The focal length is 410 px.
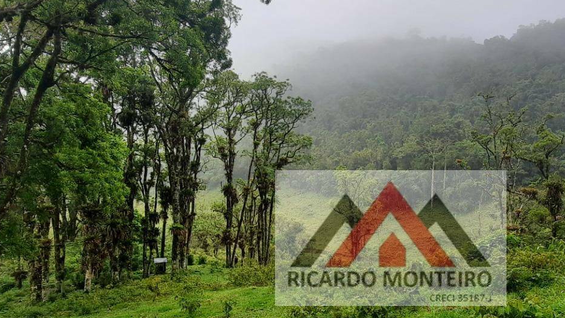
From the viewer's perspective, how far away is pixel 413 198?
109ft

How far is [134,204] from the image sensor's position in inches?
1009

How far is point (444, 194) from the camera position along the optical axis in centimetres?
4002

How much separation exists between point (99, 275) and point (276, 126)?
39.2 feet

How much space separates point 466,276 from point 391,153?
4751cm

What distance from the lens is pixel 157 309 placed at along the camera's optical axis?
13.8 m

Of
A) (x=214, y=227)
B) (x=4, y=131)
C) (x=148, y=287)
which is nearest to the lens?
(x=4, y=131)

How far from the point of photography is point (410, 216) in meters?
14.4

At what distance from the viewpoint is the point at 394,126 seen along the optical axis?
73.0 meters

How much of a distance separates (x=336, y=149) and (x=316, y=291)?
5621cm

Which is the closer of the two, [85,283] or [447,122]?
[85,283]

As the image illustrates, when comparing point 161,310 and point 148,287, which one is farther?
point 148,287

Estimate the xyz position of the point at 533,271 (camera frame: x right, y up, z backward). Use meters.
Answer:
(5.48, -2.43, -7.85)

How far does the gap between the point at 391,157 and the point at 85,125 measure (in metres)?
42.5

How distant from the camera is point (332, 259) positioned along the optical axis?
42.2 ft

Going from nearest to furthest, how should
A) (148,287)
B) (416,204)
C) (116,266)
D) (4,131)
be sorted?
1. (4,131)
2. (148,287)
3. (116,266)
4. (416,204)

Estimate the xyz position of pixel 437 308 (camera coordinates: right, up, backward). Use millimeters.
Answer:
(2832, -2703, -6786)

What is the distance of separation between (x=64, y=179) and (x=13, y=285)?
11114mm

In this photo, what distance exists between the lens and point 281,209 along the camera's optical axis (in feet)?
101

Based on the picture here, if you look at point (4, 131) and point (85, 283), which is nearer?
point (4, 131)

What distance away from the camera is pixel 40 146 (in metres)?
16.5

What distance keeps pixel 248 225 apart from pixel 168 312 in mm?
14481

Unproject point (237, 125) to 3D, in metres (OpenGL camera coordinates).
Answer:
(-2.15, 1.69, -24.88)
